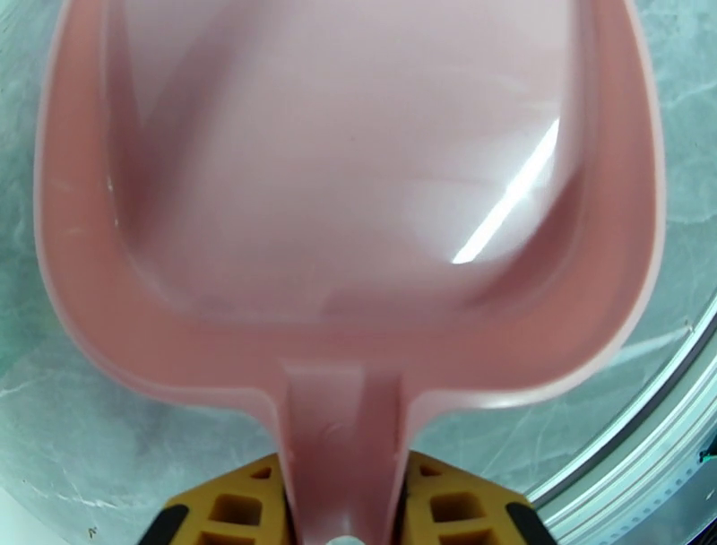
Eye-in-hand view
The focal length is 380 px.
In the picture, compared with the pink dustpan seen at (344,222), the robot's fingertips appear lower.
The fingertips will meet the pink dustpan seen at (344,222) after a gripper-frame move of 4 mm to the left, 57 mm up and 23 mm forward.
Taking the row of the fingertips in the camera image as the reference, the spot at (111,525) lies below it.
